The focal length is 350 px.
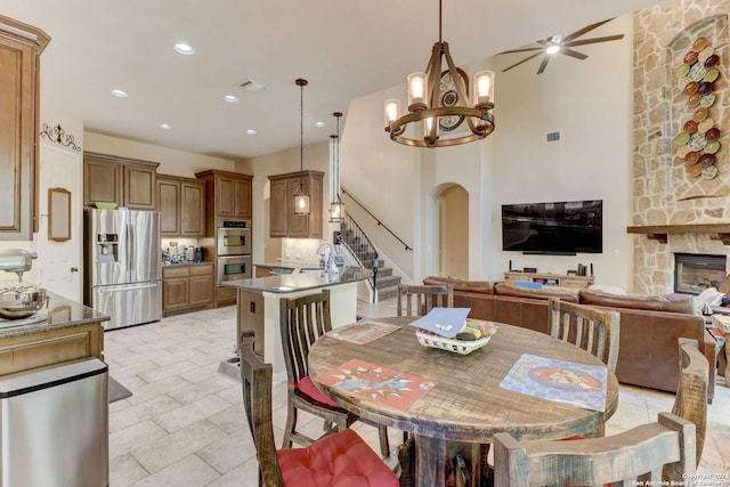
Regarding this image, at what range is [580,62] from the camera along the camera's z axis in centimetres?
652

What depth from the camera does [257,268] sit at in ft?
21.5

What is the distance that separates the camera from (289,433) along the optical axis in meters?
2.09

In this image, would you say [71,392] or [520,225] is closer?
[71,392]

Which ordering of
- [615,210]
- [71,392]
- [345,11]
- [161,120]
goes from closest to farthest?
1. [71,392]
2. [345,11]
3. [161,120]
4. [615,210]

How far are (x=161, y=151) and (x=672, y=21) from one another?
8.98m

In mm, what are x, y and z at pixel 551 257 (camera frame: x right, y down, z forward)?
(3681, 270, 6898)

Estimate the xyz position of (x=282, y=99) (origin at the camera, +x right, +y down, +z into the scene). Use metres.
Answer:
(-1.05, -1.83, 4.45)

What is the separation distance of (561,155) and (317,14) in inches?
230

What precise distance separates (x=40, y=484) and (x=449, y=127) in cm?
768

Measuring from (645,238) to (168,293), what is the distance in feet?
27.0

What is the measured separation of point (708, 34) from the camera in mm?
5133

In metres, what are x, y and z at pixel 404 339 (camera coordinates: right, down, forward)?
(0.22, 0.53, 1.92)

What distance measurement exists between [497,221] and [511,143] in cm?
167

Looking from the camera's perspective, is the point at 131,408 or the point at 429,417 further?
the point at 131,408

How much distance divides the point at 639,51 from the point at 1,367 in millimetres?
8662

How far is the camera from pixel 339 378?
4.60 feet

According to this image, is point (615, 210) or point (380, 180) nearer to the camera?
point (615, 210)

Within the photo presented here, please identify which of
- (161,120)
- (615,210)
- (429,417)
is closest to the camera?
(429,417)

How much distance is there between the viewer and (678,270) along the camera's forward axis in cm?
559

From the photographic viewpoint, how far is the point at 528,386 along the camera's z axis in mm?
1322

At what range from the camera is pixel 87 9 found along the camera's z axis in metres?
2.65

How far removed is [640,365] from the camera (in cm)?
312
